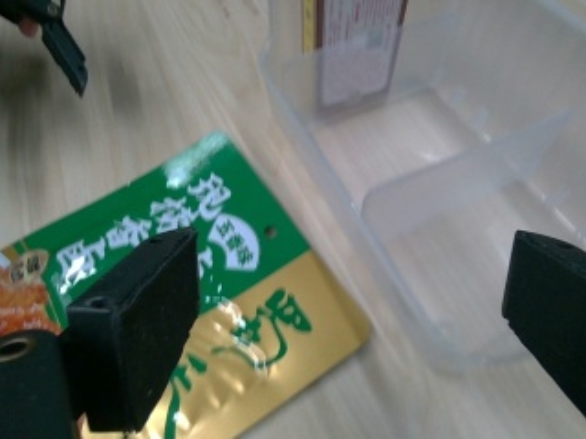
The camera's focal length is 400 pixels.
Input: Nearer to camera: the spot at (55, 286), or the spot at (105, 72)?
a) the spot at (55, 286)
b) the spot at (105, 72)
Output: a
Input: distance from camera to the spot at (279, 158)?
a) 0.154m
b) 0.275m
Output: b
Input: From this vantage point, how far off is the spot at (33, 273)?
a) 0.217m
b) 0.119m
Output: a
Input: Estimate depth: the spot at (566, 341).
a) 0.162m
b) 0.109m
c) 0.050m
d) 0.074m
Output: d
